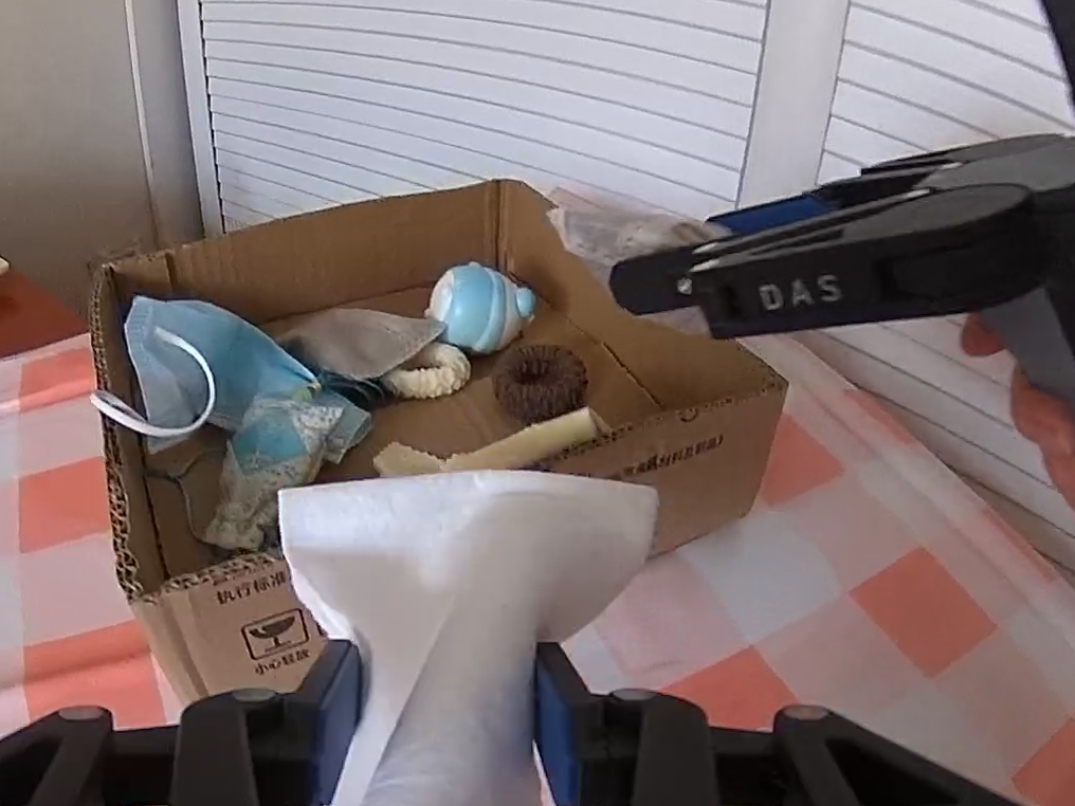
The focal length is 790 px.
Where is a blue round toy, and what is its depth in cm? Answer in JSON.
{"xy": [481, 308], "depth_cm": 39.2}
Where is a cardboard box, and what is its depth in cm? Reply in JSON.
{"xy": [381, 266], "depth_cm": 46.7}
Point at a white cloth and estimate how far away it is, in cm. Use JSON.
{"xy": [445, 575], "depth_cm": 15.7}
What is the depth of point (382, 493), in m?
0.17
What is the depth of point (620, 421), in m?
0.37
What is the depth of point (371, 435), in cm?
36.7
